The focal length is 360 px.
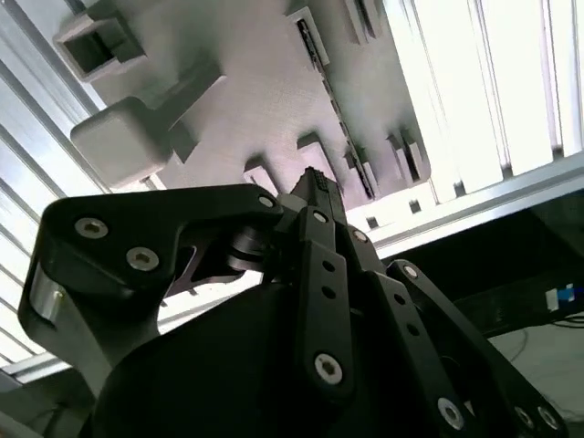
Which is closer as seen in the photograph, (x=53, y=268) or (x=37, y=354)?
(x=53, y=268)

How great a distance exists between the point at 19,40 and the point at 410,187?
0.989 ft

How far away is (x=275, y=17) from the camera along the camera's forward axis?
23.4cm

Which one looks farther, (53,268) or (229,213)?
(229,213)

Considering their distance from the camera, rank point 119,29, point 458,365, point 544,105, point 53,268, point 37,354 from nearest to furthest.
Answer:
point 53,268
point 458,365
point 119,29
point 544,105
point 37,354

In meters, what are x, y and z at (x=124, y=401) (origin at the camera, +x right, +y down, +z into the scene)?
(-0.025, 0.028, 0.053)

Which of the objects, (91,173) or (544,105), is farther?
(91,173)

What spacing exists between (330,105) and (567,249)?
3.353ft

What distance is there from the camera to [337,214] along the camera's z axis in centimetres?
13.9

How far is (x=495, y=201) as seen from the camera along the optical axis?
31.2cm

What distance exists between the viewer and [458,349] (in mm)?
101

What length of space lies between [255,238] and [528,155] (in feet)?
0.898

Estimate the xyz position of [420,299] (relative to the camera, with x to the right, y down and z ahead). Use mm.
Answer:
(41, 27, 114)

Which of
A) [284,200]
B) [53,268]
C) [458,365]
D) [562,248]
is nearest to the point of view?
[53,268]

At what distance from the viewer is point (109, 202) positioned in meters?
0.086

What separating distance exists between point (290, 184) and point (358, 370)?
0.763 ft

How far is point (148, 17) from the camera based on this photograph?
23.6 centimetres

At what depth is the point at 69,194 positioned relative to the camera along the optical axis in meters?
0.317

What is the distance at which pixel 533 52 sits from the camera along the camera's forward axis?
0.811ft

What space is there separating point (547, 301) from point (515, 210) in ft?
2.935

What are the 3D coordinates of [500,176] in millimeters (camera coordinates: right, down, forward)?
(175, -33, 299)

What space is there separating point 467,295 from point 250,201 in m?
1.053

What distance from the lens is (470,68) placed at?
0.254 m
